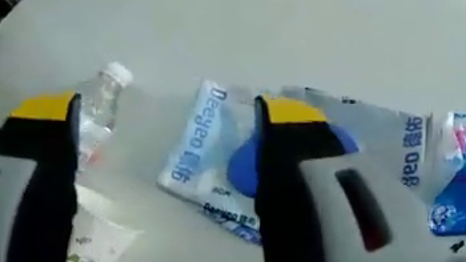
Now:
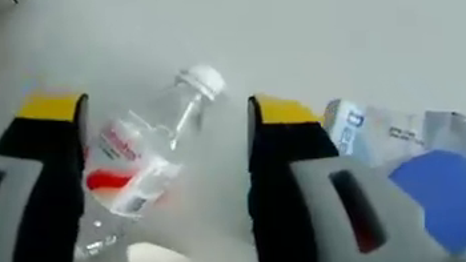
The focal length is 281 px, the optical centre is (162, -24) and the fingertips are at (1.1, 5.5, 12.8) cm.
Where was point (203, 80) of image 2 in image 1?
[116, 73]
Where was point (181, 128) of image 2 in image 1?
[102, 104]
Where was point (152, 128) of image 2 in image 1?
[86, 112]
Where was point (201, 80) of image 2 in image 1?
[114, 72]
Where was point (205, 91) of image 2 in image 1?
[118, 79]
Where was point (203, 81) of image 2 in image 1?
[115, 73]
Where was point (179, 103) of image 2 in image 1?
[101, 90]
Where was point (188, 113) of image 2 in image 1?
[106, 95]
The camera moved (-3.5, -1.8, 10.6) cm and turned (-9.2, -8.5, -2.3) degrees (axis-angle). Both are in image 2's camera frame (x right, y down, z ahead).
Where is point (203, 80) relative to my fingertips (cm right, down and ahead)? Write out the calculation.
In image 1: (116, 73)
Lens distortion: small
With the camera's turn undone = (116, 73) rotated by (9.2, 8.5, 2.3) degrees = (156, 23)
Disparity in y = 23 - 80 = -57 px
Pixels from centre = 23 - (-24) = 47 px
Depth = (focal length · move down - pixels from centre · move ahead) / disparity = (281 · (-1.8) - 47 · 10.6) / (-57) = (-505.8 - 498.2) / (-57) = -1004 / (-57) = 17.6 cm
Right of the camera ≈ 2.7 cm
Down from the camera ≈ 6.9 cm
From the fingertips = (right, down, depth) - fingertips = (2.7, 6.9, 17.6) - (1.1, 5.5, 12.8) = (1.6, 1.4, 4.8) cm
Between the fingers? no
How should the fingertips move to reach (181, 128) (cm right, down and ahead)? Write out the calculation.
In image 1: (102, 104)
Lens distortion: noticeable, but triangulation still works here
With the camera's turn undone = (102, 104) rotated by (9.2, 8.5, 2.3) degrees = (143, 49)
Disparity in y = 49 - 128 = -79 px
Pixels from centre = 49 - (-24) = 73 px
Depth = (focal length · move down - pixels from centre · move ahead) / disparity = (281 · (-1.8) - 73 · 10.6) / (-79) = (-505.8 - 773.8) / (-79) = -1279.6 / (-79) = 16.2 cm
Right of the camera ≈ 1.2 cm
Down from the camera ≈ 9.9 cm
From the fingertips = (right, down, depth) - fingertips = (1.2, 9.9, 16.2) - (1.1, 5.5, 12.8) = (0.1, 4.4, 3.4) cm
Between the fingers? no
